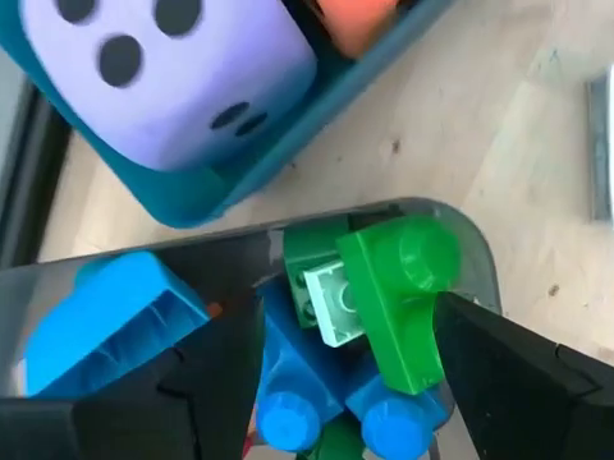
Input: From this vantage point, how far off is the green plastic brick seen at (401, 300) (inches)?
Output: 5.6 inches
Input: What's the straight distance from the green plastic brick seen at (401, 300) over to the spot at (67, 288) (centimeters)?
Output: 14.4 centimeters
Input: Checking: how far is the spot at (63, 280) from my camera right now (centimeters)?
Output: 17.9 centimeters
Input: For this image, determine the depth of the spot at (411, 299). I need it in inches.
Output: 5.6 inches
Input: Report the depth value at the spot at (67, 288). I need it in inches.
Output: 7.2 inches
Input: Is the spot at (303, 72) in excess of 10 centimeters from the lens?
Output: Yes
